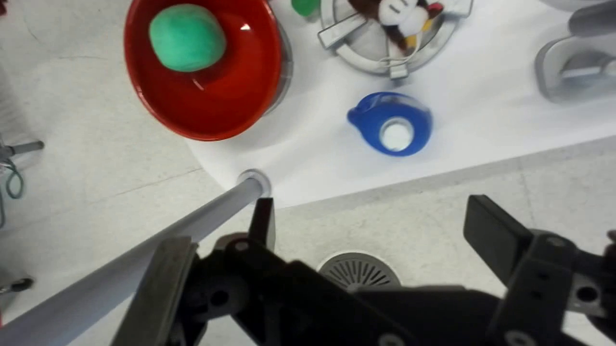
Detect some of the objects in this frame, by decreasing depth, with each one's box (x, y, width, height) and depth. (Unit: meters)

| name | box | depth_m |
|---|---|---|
| round floor drain | [319, 252, 81, 39] | 0.958 |
| gray metal ring | [237, 169, 35, 29] | 0.431 |
| red bowl | [124, 0, 158, 141] | 0.379 |
| gray metal ring | [263, 25, 31, 91] | 0.372 |
| gray metal ring | [321, 0, 137, 74] | 0.335 |
| green object | [149, 4, 77, 68] | 0.325 |
| blue bottle | [347, 92, 85, 65] | 0.277 |
| gray metal pole | [0, 177, 270, 169] | 0.190 |

